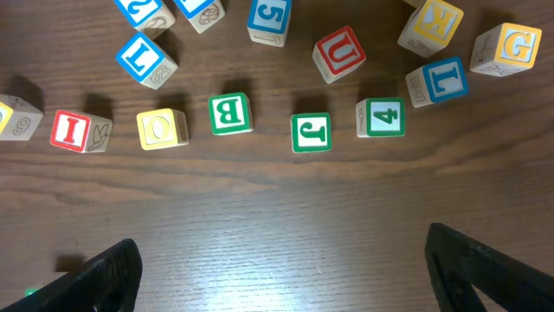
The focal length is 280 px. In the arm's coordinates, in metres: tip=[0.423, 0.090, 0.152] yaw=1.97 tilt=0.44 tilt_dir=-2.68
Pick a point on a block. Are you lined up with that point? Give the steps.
Block: at (506, 46)
Where the gripper would land: (279, 195)
Gap right in the image ≈ 0.172 m
Gap up in the image ≈ 0.120 m
Image right, in the arm's axes = (cos(yaw), sin(yaw)) = (cos(1.97), sin(1.97)) = (-0.389, 0.921)
Image up, in the arm's axes = (-sin(yaw), cos(yaw)) = (-0.921, -0.389)
Move = gap right * image right + gap up * image up = 0.172 * (-0.389, 0.921) + 0.120 * (-0.921, -0.389) = (-0.177, 0.112) m
Target = tip + move = (0.423, 0.090) + (-0.177, 0.112) = (0.246, 0.202) m
Distance to move = sqrt((-0.177)^2 + 0.112^2) = 0.209 m
Lined up (within 0.02 m)? 0.209 >= 0.02, so no
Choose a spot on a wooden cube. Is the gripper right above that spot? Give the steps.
Wooden cube: at (81, 130)
Where the gripper would land: (279, 195)
Gap right in the image ≈ -0.161 m
Gap up in the image ≈ 0.054 m
Image right, in the arm's axes = (cos(yaw), sin(yaw)) = (cos(1.97), sin(1.97)) = (-0.389, 0.921)
Image up, in the arm's axes = (-sin(yaw), cos(yaw)) = (-0.921, -0.389)
Move = gap right * image right + gap up * image up = -0.161 * (-0.389, 0.921) + 0.054 * (-0.921, -0.389) = (0.013, -0.169) m
Target = tip + move = (0.423, 0.090) + (0.013, -0.169) = (0.436, -0.079) m
Distance to move = sqrt(0.013^2 + (-0.169)^2) = 0.169 m
Lined up (within 0.02 m)? 0.169 >= 0.02, so no
